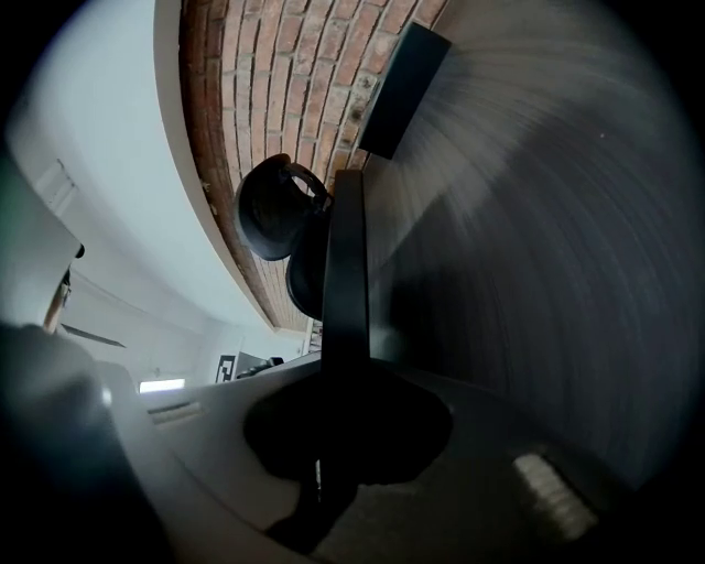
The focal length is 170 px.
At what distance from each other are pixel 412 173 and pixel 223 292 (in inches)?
70.40

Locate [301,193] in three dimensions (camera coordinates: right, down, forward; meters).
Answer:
(-0.130, -0.205, 0.381)

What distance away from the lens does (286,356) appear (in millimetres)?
3226

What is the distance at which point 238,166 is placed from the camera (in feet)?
1.653

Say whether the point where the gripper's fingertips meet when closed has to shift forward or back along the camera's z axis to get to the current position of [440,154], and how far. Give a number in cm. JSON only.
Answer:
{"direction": "forward", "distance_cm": 2.8}

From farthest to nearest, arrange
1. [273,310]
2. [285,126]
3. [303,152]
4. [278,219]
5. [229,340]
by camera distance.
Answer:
[229,340]
[273,310]
[303,152]
[285,126]
[278,219]

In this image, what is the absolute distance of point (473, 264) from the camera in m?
0.089

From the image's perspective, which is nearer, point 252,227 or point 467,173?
point 467,173

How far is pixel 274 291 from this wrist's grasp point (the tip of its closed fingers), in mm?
1657

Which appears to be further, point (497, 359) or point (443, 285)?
point (443, 285)

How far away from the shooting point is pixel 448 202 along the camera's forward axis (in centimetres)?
11.9

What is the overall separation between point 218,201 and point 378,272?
871 millimetres

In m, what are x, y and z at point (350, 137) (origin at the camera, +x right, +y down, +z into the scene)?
(-0.008, -0.426, 0.428)

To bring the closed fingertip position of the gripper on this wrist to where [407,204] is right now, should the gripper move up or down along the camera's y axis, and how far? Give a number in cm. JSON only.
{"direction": "up", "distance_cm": 14.0}

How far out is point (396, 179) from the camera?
0.790 ft

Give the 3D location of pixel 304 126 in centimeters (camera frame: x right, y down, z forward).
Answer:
(-14.9, -45.6, 39.9)

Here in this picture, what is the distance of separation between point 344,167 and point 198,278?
1.481 meters

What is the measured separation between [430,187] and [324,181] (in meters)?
0.533

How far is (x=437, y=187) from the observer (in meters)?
0.135

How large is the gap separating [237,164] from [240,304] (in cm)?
158.5

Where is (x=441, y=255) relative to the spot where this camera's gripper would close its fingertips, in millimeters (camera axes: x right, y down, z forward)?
(75, -69, 14)

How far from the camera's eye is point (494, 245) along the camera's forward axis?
77mm

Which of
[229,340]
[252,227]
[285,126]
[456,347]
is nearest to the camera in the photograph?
[456,347]

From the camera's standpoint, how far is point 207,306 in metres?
2.043

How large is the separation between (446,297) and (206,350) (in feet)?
14.265

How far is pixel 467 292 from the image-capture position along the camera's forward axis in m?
0.089

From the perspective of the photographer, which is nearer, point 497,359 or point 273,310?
point 497,359
